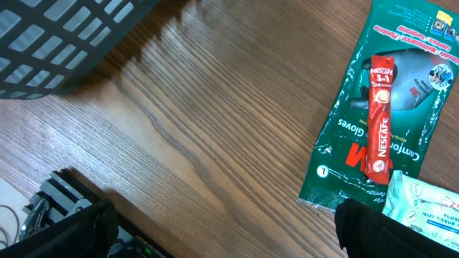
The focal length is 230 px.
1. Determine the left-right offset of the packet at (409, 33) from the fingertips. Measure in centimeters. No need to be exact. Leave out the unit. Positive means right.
22
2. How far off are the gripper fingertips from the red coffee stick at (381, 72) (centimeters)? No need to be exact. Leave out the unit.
28
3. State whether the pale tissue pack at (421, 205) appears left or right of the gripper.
right
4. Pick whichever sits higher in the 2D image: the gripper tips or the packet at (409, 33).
the packet at (409, 33)
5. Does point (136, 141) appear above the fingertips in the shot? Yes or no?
yes
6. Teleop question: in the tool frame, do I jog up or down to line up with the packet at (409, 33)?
up
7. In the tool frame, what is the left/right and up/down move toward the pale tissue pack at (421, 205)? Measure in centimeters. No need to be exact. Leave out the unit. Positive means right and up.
22, -12
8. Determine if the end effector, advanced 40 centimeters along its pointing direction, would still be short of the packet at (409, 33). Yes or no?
no
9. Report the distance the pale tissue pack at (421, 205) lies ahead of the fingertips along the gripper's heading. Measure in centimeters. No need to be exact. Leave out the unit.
13
